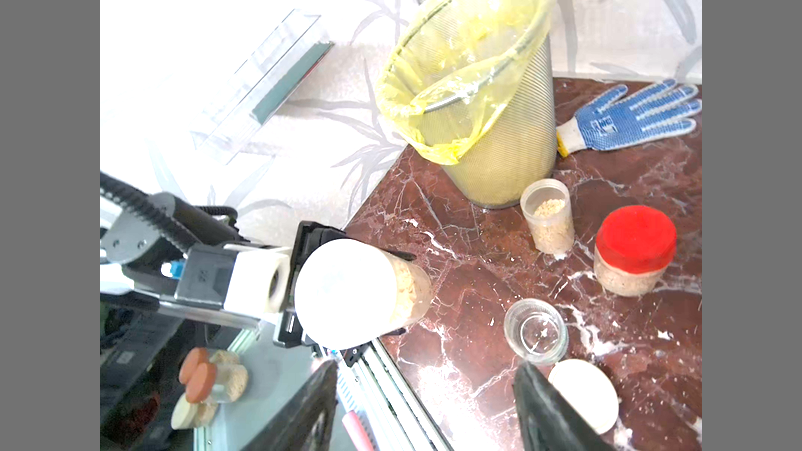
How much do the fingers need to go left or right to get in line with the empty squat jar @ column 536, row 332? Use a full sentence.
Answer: The left/right gap between the gripper fingers and the empty squat jar @ column 536, row 332 measures 177 mm to the right.
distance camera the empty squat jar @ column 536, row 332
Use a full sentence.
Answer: The estimated depth of the empty squat jar @ column 536, row 332 from the camera is 406 mm.
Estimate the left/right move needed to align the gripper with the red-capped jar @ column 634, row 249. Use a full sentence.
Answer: In the left-right direction, the red-capped jar @ column 634, row 249 is displaced from the claw by 228 mm to the right.
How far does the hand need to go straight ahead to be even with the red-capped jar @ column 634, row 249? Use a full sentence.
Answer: In the pointing direction, the distance still to close between the jaws and the red-capped jar @ column 634, row 249 is 176 mm.
